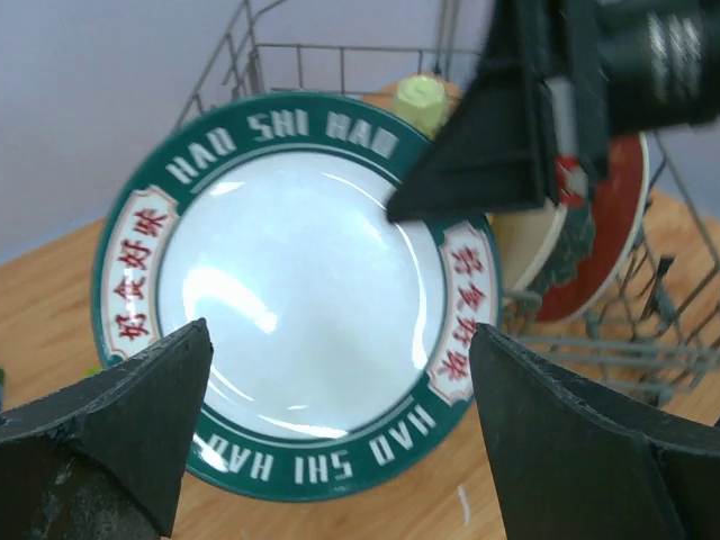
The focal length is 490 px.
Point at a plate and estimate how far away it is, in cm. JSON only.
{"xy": [251, 242], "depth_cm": 25.5}
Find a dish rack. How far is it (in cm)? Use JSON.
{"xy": [665, 326], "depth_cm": 49.2}
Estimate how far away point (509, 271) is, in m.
0.428
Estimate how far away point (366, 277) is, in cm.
25.0
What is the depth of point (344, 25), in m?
0.792
